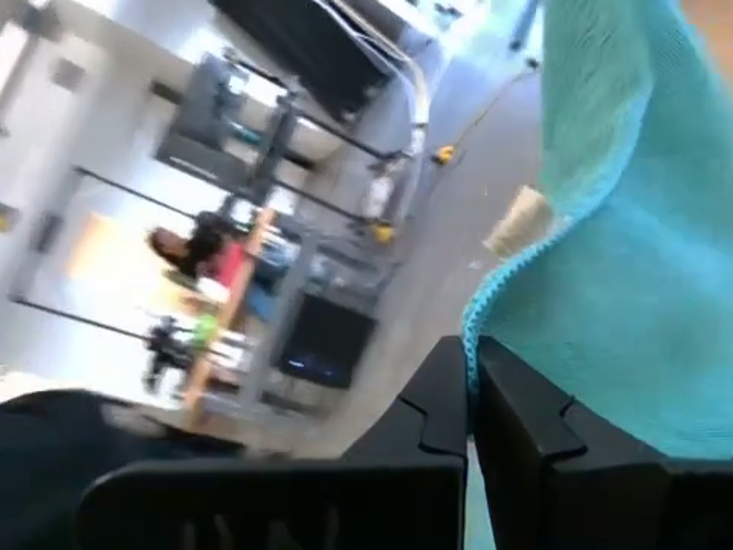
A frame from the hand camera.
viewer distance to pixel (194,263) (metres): 3.02
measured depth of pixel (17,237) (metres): 3.27
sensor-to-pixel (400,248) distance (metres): 3.05
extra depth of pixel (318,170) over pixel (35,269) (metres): 0.79
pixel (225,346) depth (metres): 3.01
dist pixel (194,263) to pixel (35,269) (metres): 1.03
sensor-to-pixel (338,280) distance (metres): 3.29
